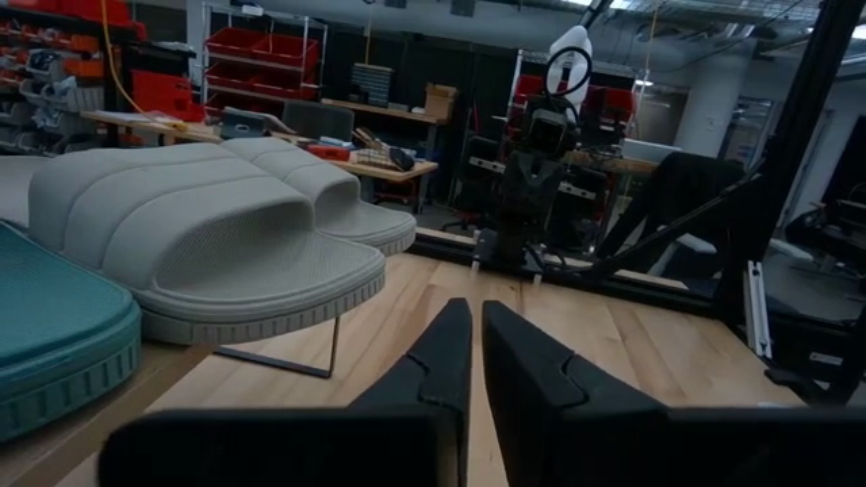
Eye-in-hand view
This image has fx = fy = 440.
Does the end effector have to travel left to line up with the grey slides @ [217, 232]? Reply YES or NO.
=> YES
